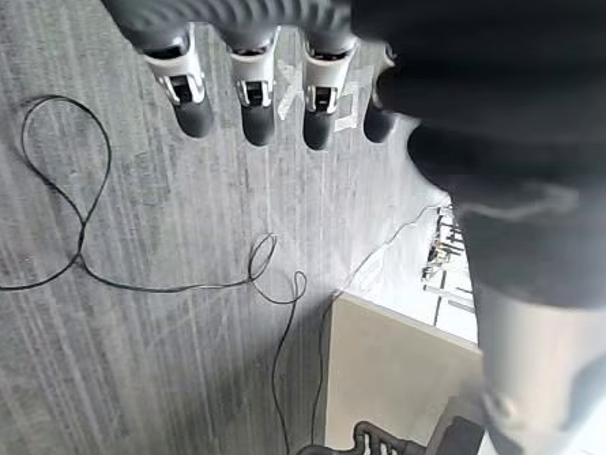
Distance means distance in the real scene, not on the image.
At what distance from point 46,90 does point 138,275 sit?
390 mm

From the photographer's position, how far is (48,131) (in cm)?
67.2

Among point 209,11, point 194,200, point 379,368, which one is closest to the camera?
point 209,11

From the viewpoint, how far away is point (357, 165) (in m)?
1.615

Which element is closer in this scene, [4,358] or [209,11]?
[209,11]

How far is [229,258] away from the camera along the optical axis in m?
1.125

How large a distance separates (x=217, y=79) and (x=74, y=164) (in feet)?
1.153

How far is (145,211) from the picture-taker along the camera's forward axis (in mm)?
865

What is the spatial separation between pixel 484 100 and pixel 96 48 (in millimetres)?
782

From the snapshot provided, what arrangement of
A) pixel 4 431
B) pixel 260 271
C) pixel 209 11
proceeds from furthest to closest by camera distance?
pixel 260 271 > pixel 4 431 > pixel 209 11

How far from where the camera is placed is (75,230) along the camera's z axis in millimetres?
755

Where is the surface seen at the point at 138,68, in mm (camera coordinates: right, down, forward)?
(-292, -282, 763)

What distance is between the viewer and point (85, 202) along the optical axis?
0.754m

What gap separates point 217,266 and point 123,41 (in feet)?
1.828

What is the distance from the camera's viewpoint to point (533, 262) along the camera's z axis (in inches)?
2.25

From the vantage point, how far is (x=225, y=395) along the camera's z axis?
1.282 meters

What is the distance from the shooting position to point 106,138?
0.755 m

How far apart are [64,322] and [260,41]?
0.823 metres

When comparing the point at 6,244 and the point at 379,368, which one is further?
the point at 379,368

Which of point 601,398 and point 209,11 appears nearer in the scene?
point 601,398

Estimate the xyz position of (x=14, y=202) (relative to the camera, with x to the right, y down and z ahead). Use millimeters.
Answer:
(-434, -38, 661)

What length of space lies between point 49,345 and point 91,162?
13.09 inches

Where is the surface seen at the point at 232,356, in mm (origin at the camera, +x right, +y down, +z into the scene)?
(-207, 377, 1255)
